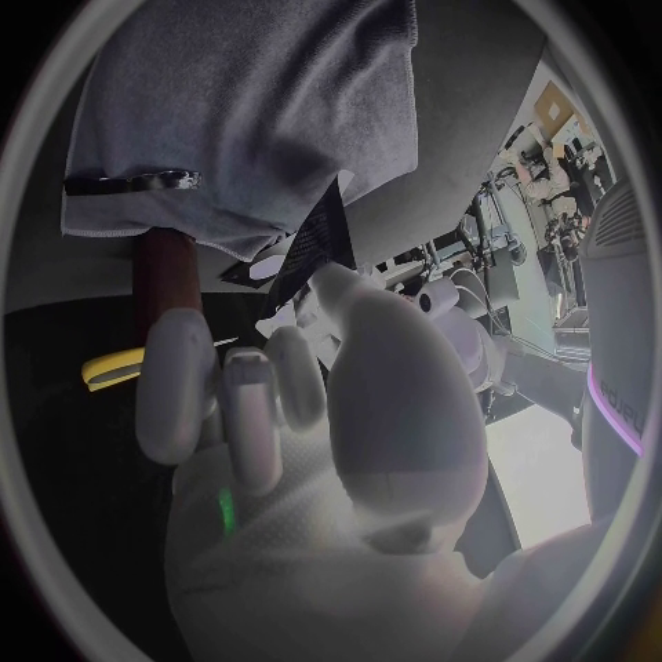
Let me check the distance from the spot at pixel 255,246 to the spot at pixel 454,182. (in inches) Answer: 14.7
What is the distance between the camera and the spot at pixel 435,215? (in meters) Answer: 0.385
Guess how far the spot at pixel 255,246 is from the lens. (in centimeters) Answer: 24.9
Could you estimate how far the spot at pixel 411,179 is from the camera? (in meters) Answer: 0.244
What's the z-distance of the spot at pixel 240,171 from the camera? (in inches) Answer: 5.7
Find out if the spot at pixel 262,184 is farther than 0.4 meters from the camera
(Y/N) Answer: N
